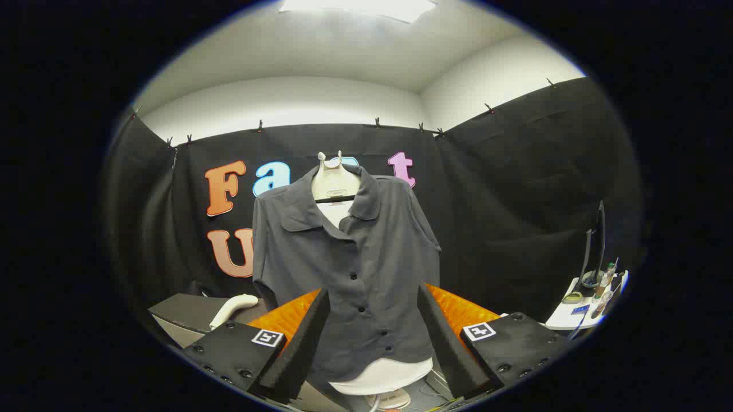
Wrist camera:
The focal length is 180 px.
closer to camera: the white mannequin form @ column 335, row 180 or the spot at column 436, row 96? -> white mannequin form @ column 335, row 180
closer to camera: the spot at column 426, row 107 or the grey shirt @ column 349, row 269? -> grey shirt @ column 349, row 269
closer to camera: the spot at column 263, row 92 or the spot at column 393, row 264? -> spot at column 393, row 264
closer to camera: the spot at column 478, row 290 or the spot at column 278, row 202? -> spot at column 278, row 202
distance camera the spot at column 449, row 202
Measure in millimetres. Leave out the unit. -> 1321
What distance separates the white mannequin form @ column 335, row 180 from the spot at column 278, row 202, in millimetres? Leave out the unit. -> 159
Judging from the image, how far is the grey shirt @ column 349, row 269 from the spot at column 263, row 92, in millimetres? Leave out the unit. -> 1767
